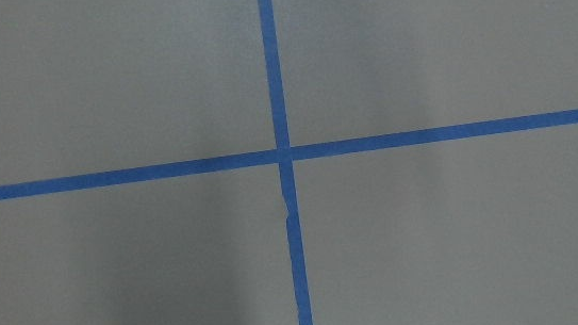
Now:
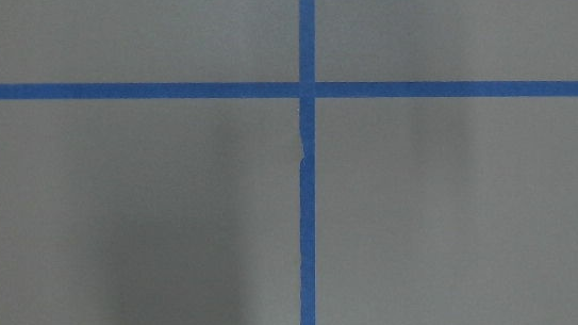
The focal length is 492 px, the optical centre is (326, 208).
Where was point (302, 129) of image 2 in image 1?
[284, 190]
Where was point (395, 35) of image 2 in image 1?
[357, 97]
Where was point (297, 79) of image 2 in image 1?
[274, 146]
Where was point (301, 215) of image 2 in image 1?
[293, 268]
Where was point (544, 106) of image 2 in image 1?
[499, 141]
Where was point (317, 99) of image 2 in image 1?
[294, 162]
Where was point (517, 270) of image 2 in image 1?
[497, 293]
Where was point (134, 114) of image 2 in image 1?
[132, 196]
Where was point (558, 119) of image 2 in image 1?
[514, 152]
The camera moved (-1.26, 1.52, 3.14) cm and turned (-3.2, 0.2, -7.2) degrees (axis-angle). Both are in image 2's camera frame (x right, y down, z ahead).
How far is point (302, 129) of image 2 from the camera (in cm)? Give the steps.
Same point in image 1: (284, 190)
Lens distortion: small
With the camera's turn undone = (284, 190) rotated by (3.2, -0.2, 7.2) degrees = (286, 157)
Shift in y = 157 - 129 = 28 px
Pixels from centre = 157 - 208 = -51 px
Depth = (focal length * move down - pixels from centre * move ahead) / shift = (492 * 1.52 - (-51) * 3.14) / 28 = (747.84 - (-160.14)) / 28 = 907.98 / 28 = 32.4 cm
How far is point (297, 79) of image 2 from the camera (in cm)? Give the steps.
Same point in image 1: (274, 146)
Lens distortion: small
With the camera's turn undone = (274, 146) rotated by (3.2, -0.2, 7.2) degrees = (282, 112)
Shift in y = 112 - 79 = 33 px
Pixels from centre = 112 - 208 = -96 px
Depth = (focal length * move down - pixels from centre * move ahead) / shift = (492 * 1.52 - (-96) * 3.14) / 33 = (747.84 - (-301.44)) / 33 = 1049.28 / 33 = 31.8 cm
